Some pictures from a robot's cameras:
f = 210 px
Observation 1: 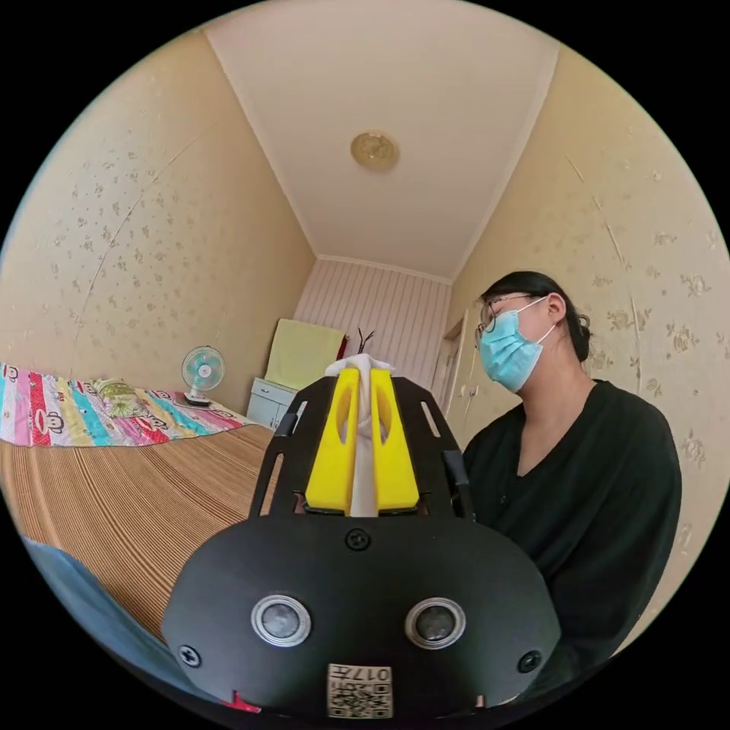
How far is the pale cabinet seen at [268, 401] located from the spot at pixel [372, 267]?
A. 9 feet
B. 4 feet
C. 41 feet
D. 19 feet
A. 9 feet
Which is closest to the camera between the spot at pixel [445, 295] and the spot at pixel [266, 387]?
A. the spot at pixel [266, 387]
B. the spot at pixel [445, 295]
A. the spot at pixel [266, 387]
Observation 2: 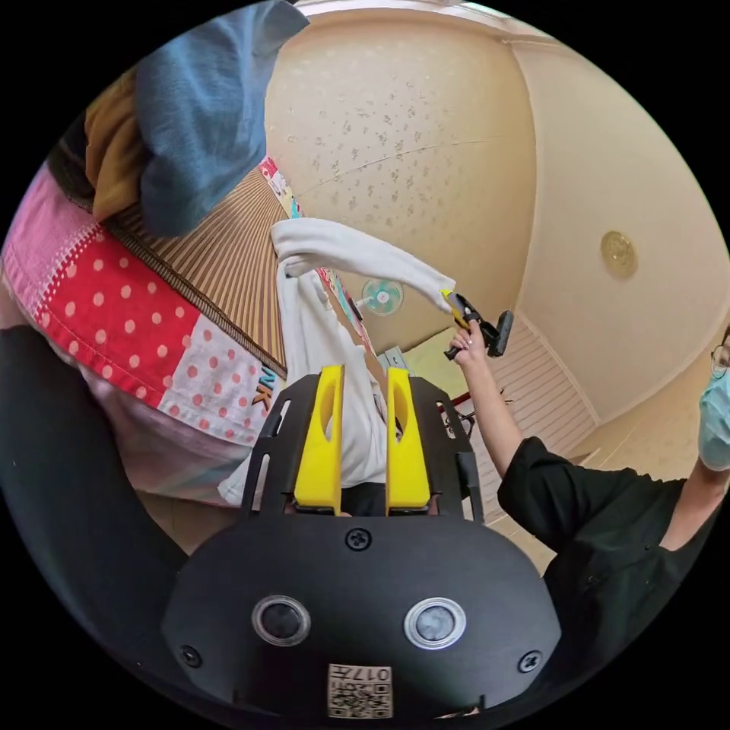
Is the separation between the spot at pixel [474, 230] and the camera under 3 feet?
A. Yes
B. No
B. No
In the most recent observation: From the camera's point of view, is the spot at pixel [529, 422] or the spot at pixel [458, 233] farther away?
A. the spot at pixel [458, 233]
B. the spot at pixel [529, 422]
B. the spot at pixel [529, 422]
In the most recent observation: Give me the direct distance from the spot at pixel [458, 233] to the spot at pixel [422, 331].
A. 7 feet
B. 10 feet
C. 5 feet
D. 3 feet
C. 5 feet
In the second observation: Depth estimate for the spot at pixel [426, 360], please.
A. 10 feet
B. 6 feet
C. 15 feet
A. 10 feet
